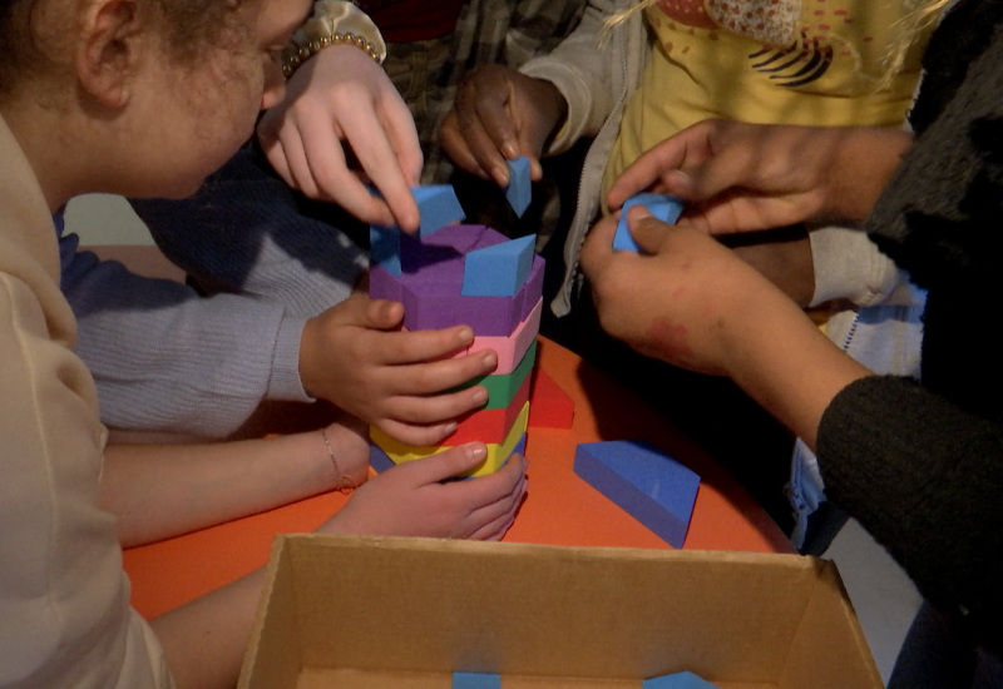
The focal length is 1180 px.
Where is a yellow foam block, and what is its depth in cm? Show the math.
Position in the image: (431, 450)
Endpoints: (380, 449), (518, 444)
Span in pixels = sqrt((518 - 380)**2 + (449 - 444)**2) = 138 px
Real span ~ 9.2 cm
Depth = focal length * real span / span in pixels = 1180 * 9.2 / 138 = 78.7 cm
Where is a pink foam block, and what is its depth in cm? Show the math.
Position in the image: (510, 342)
Endpoints: (454, 356), (542, 312)
Span in pixels = sqrt((542 - 454)**2 + (356 - 312)**2) = 98 px
Real span ~ 6.2 cm
Depth = focal length * real span / span in pixels = 1180 * 6.2 / 98 = 74.7 cm
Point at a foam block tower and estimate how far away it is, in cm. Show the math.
Position in the image: (467, 298)
Endpoints: (439, 186), (492, 471)
Span in pixels = sqrt((492 - 439)**2 + (471 - 186)**2) = 290 px
Real span ~ 18.0 cm
Depth = focal length * real span / span in pixels = 1180 * 18.0 / 290 = 73.2 cm
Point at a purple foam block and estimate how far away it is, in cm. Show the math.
Position in the image: (445, 284)
Endpoints: (371, 269), (537, 300)
Span in pixels = sqrt((537 - 371)**2 + (300 - 269)**2) = 169 px
Real span ~ 10.4 cm
Depth = focal length * real span / span in pixels = 1180 * 10.4 / 169 = 72.6 cm
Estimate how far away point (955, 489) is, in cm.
57.6
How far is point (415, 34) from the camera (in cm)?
100.8
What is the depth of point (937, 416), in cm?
59.2
